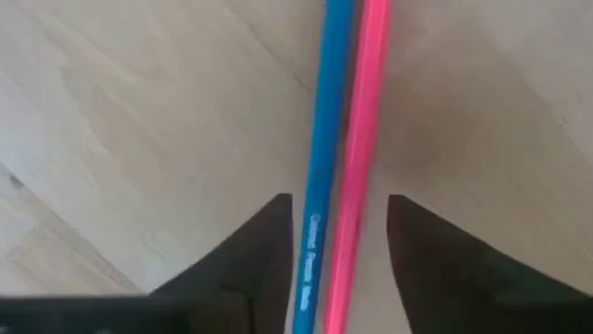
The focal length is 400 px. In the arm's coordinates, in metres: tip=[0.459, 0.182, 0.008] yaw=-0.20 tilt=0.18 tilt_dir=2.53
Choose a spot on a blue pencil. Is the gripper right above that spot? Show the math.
Blue pencil: at (327, 126)
Spot straight below the gripper: (347, 216)
Error right in the picture: about -0.006 m
Error up in the picture: about 0.026 m
Picture right, in the arm's axes = (cos(yaw), sin(yaw)) = (cos(-0.20), sin(-0.20)) = (0.980, -0.199)
Picture up, in the arm's axes = (-sin(yaw), cos(yaw)) = (0.199, 0.980)
Move = error right * picture right + error up * picture up = -0.006 * (0.980, -0.199) + 0.026 * (0.199, 0.980) = (-0.001, 0.027) m
Target = tip + move = (0.459, 0.182) + (-0.001, 0.027) = (0.458, 0.209) m
Length of the move = sqrt((-0.001)^2 + 0.027^2) = 0.027 m
Lined up (within 0.02 m)? 0.027 >= 0.02, so no
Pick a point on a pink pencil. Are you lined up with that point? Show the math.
Pink pencil: at (369, 126)
Spot straight below the gripper: (347, 216)
Error right in the picture: about 0.005 m
Error up in the picture: about 0.026 m
Picture right, in the arm's axes = (cos(yaw), sin(yaw)) = (cos(-0.20), sin(-0.20)) = (0.980, -0.199)
Picture up, in the arm's axes = (-sin(yaw), cos(yaw)) = (0.199, 0.980)
Move = error right * picture right + error up * picture up = 0.005 * (0.980, -0.199) + 0.026 * (0.199, 0.980) = (0.010, 0.024) m
Target = tip + move = (0.459, 0.182) + (0.010, 0.024) = (0.469, 0.206) m
Length of the move = sqrt(0.010^2 + 0.024^2) = 0.026 m
Lined up (within 0.02 m)? 0.026 >= 0.02, so no
